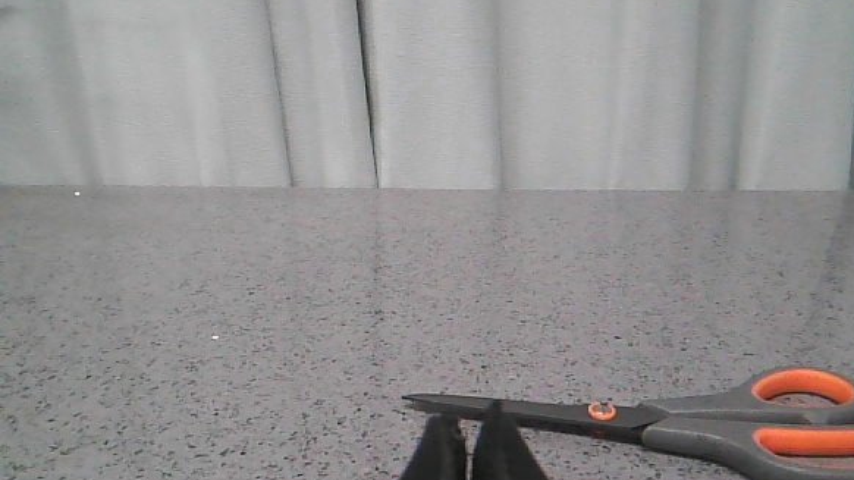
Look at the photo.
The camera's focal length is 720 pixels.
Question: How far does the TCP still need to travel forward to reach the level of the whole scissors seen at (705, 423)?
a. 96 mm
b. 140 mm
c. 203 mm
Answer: b.

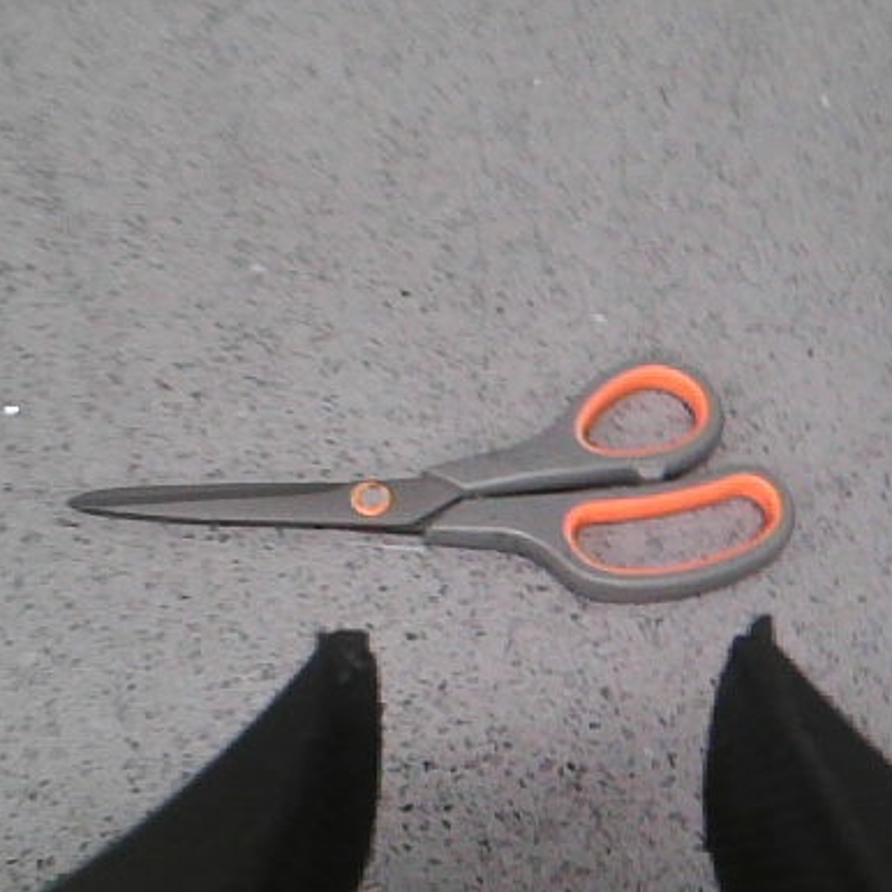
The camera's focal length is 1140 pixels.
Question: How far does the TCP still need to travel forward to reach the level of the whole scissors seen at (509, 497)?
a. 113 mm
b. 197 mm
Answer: b.

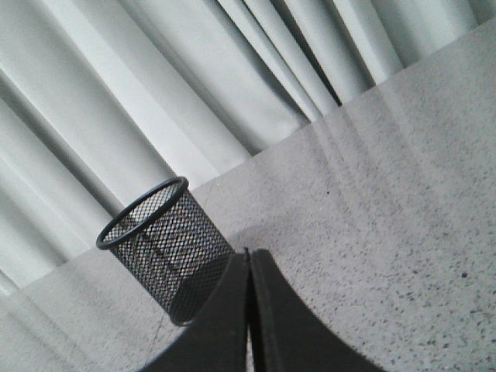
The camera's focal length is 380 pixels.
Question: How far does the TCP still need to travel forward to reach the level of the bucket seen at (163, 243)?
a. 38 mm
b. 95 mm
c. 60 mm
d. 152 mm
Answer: d.

